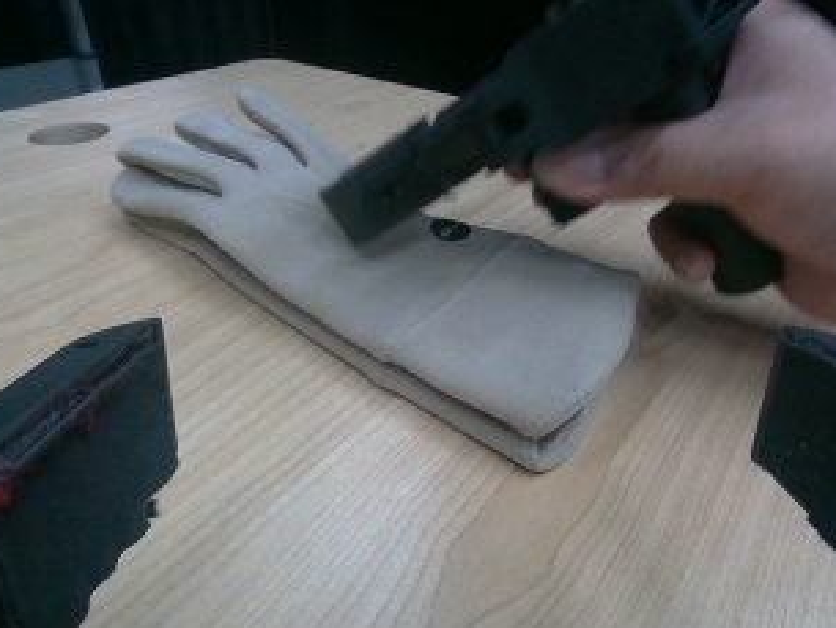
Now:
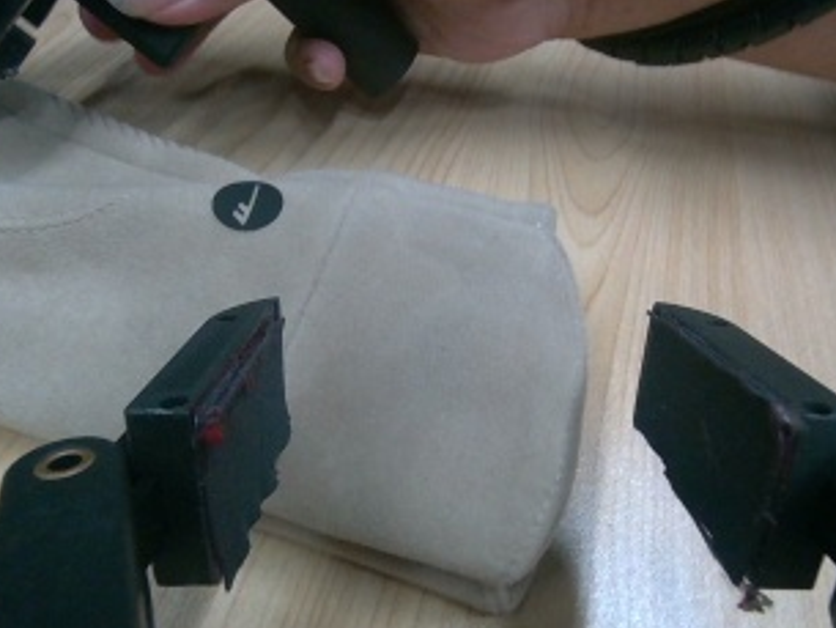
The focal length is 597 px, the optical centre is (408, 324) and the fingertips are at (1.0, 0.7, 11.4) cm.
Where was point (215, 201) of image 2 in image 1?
[433, 223]
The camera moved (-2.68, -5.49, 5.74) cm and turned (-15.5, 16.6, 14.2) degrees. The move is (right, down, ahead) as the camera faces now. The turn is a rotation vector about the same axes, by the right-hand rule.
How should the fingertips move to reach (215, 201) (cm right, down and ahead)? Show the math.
Match in image 1: (433, 223)
Lens distortion: small
Without the rotation = (433, 223) rotated by (15.5, -16.6, -14.2) degrees = (200, 57)
Parallax in y = 57 - 201 = -144 px
Pixels from centre = 57 - 324 = -267 px
Depth = (focal length * move down - pixels from centre * move ahead) / parallax = (597 * (-5.49) - (-267) * 5.74) / (-144) = (-3277.53 - (-1532.58)) / (-144) = -1744.95 / (-144) = 12.1 cm
Right of the camera = (x - centre x) * depth / focal length = (215 - 408) * 12.1 / 597 = -3.9 cm
Down from the camera = (y - centre y) * depth / focal length = (201 - 324) * 12.1 / 597 = -2.5 cm
Offset = (right, down, depth) - fingertips = (-3.9, -2.5, 12.1) - (1.0, 0.7, 11.4) = (-4.9, -3.2, 0.7) cm
If I closed now, would that point be between the fingertips? no
